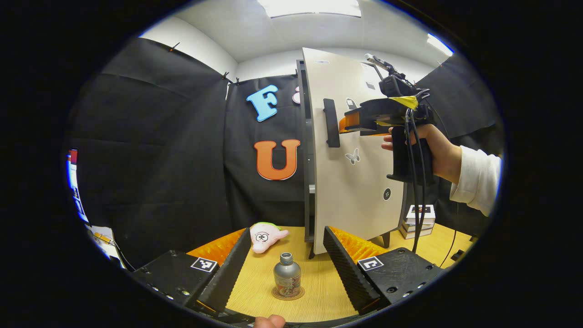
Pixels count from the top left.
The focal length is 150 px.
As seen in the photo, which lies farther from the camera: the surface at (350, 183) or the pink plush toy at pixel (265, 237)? pink plush toy at pixel (265, 237)
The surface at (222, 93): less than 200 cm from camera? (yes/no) Yes
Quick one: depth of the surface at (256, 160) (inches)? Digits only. 36.7
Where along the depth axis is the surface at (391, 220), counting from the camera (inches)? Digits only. 14.5
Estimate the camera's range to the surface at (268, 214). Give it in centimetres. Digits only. 89.5
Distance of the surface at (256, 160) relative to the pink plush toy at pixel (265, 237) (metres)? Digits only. 0.553
